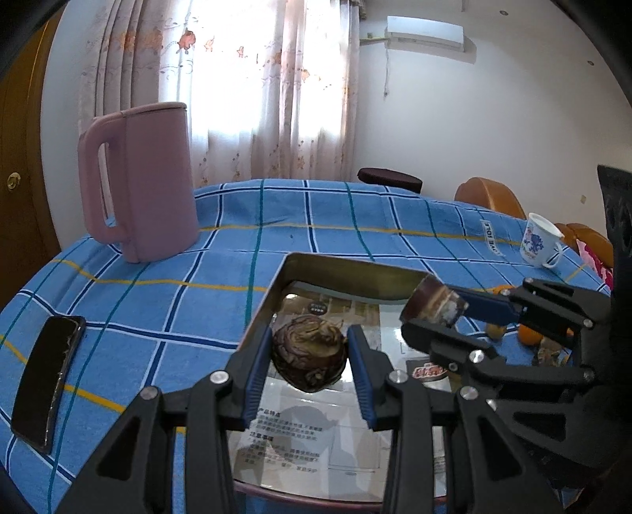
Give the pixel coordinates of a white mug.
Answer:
(539, 241)

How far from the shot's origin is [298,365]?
3.97 inches

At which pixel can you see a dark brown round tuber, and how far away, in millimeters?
[309,354], 103 millimeters

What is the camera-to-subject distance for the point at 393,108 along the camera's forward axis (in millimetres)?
1993

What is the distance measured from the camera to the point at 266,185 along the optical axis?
1.353 ft

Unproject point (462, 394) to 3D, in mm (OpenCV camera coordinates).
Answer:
(53, 43, 63)

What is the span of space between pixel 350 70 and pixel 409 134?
2.950ft

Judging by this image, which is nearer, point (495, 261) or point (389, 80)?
point (495, 261)

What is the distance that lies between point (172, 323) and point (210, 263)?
11.0 centimetres

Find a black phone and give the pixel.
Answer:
(49, 378)

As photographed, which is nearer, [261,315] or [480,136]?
[261,315]

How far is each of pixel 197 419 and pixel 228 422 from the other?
0.01m

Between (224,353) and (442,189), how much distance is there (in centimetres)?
263.0

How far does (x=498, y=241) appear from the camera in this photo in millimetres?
411

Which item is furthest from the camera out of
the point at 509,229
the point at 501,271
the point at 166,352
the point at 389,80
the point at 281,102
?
the point at 389,80

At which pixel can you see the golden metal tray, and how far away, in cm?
(348, 273), 23.5 cm

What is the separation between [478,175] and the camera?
1895mm

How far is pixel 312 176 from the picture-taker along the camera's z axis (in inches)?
74.20

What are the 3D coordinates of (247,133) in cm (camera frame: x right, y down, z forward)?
(-33.4, -74.4, 113.1)

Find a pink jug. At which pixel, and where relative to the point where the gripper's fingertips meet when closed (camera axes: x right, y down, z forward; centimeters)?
(144, 182), offset (-20.9, -14.7, 11.0)

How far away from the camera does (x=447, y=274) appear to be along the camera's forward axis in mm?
302

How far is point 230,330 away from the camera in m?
0.20
